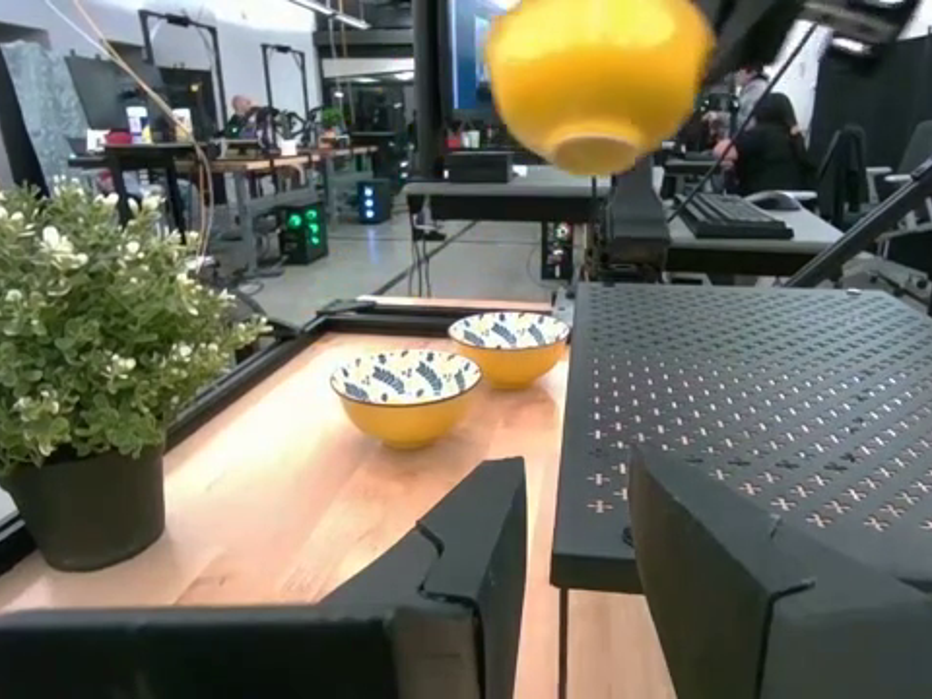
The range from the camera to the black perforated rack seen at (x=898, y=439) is 9.4 inches.
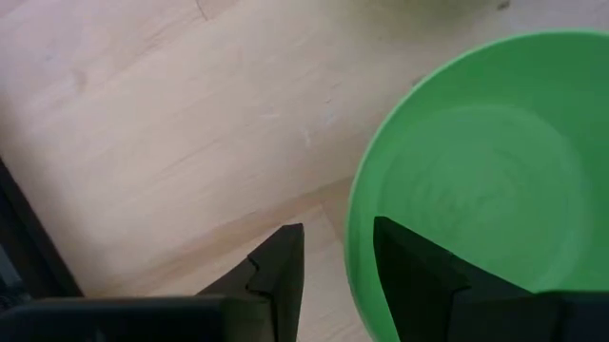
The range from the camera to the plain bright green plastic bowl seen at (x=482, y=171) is 5.2 inches.
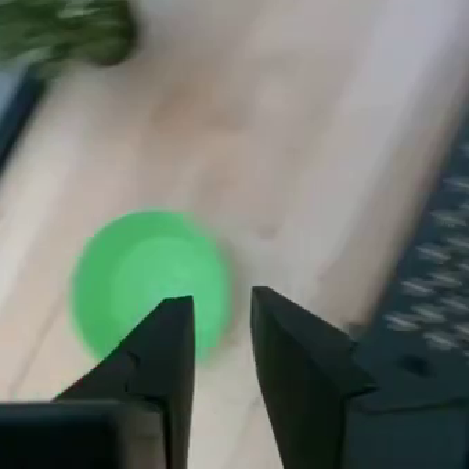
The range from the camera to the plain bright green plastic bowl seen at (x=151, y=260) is 14.7 inches.
